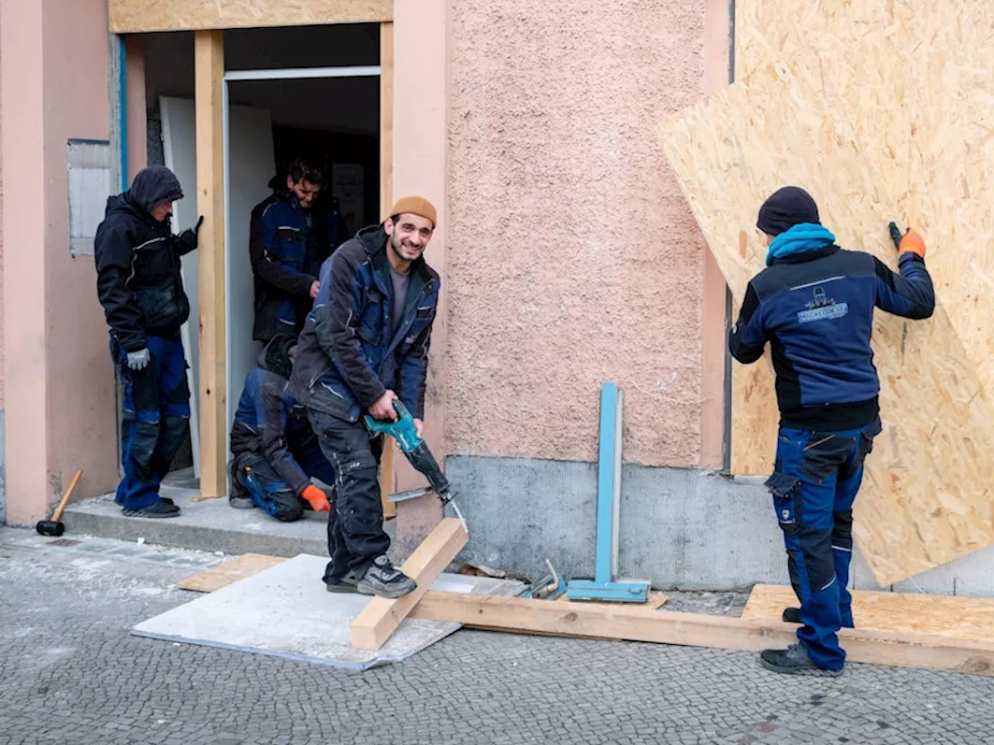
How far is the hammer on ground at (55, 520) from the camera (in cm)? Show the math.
Opposite edges: (82, 473), (37, 533)
Real span ≈ 43.2 cm
Span in the image = √((82 − 37)² + (533 − 473)²) = 75 px
Focal length ≈ 1210 px
Distance = focal length × real span ÷ span in the image = 1210 × 43.2 ÷ 75 = 697.0 cm
